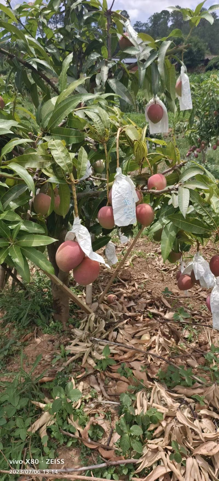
| the green mango leaf seen at (67, 108) depth estimate | 122 centimeters. |
| greater camera distance (the surface at (69, 254), the surface at (99, 365)) | The surface at (99, 365). |
| estimated depth of the red fruit in background seen at (69, 255) | 110 centimeters. |
| the surface at (203, 396) z distance from camera | 156 centimeters. |
| the surface at (76, 252) depth value | 111 centimeters. |
| the red fruit in background seen at (69, 255) to the green mango leaf seen at (67, 108) straight line | 52 centimeters. |
